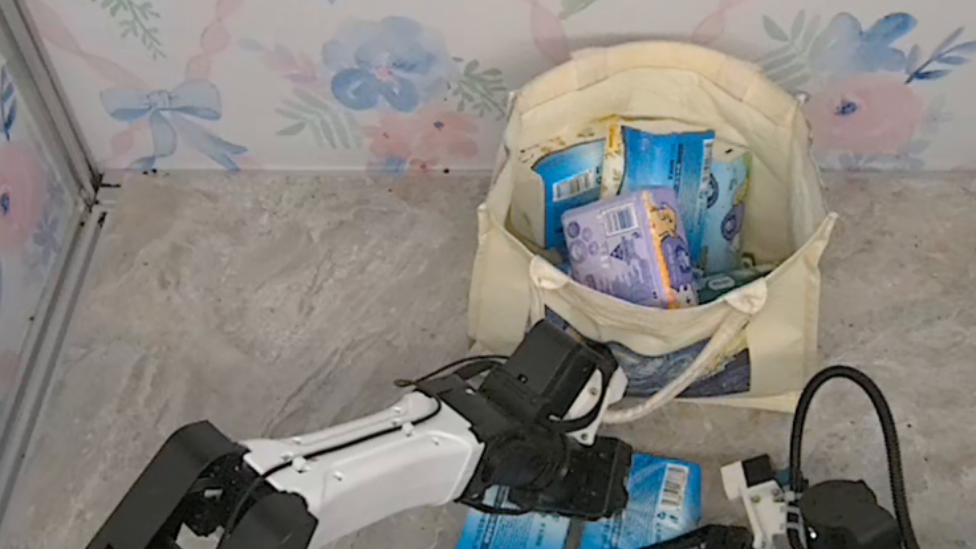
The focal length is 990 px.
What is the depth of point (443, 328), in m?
1.096
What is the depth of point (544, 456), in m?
0.771
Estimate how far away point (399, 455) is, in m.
0.603
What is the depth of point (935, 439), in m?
1.009
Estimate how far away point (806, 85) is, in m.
1.172
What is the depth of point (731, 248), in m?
1.012
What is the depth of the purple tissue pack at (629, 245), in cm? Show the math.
Real size ≈ 12.3 cm
Edge pixels: (560, 245), (698, 245)
Size in the image = 698 - 560 = 138 px
Depth = focal length * real size / size in the image = 990 * 12.3 / 138 = 88.2 cm
